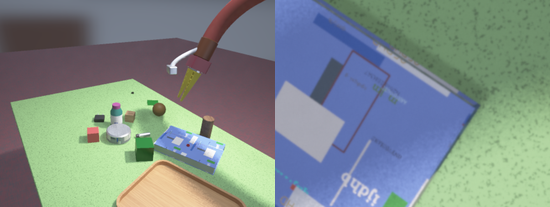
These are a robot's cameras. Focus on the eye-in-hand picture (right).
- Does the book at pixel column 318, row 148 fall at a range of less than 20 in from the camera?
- Yes
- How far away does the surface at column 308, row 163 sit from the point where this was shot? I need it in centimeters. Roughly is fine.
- The range from the camera to the surface at column 308, row 163 is 22 cm.
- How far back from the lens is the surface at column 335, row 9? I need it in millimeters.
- Looking through the camera, the surface at column 335, row 9 is about 235 mm away.
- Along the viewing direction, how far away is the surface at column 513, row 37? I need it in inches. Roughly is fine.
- Looking through the camera, the surface at column 513, row 37 is about 8 in away.
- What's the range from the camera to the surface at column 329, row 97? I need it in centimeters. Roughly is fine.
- From the lens, the surface at column 329, row 97 is about 21 cm away.
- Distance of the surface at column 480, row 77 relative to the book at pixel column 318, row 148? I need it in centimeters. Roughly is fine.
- Going straight from the book at pixel column 318, row 148 to the surface at column 480, row 77 covers 10 cm.
